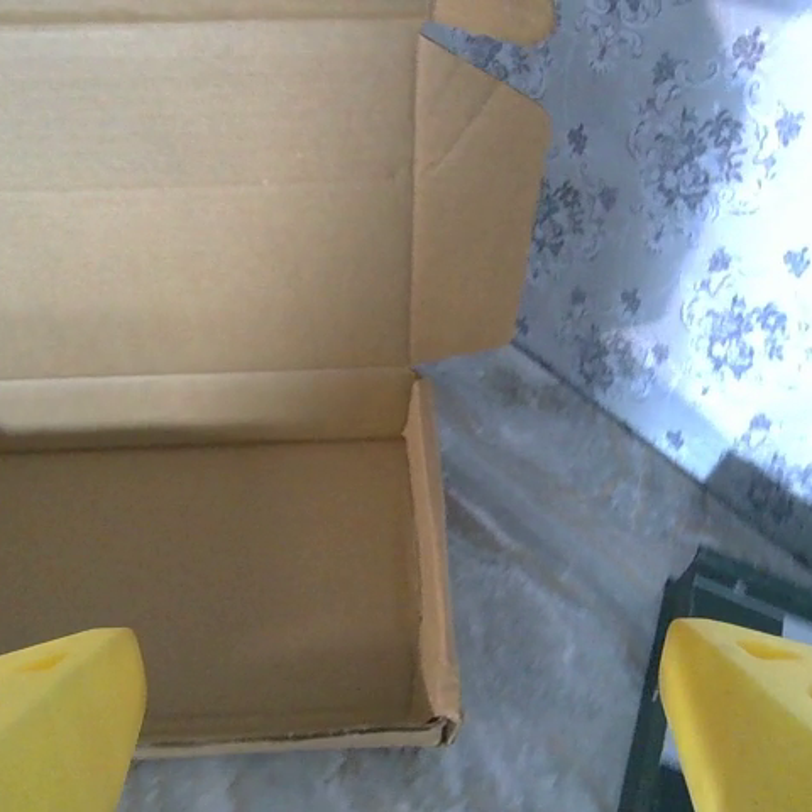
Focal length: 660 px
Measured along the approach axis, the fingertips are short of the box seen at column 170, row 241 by 20.3 centimeters.
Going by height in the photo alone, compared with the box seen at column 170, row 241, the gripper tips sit lower.
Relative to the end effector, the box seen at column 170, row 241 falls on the left.
